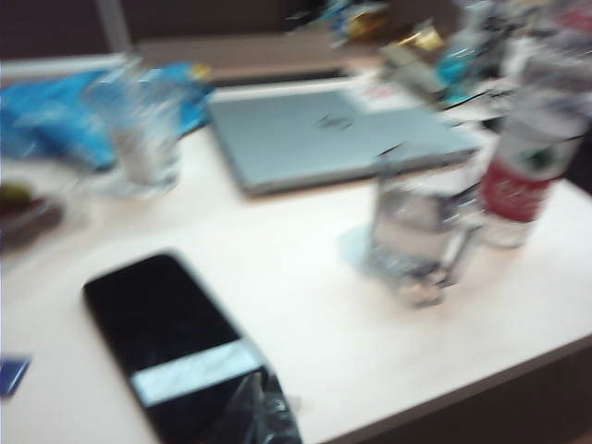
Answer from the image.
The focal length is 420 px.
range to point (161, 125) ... 40.8 centimeters
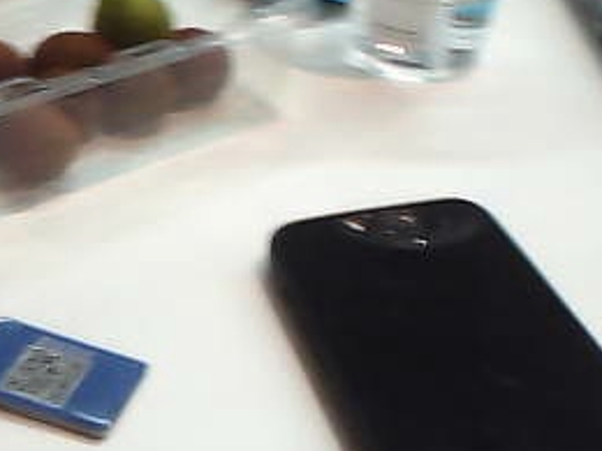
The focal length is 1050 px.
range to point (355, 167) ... 40.3 centimeters
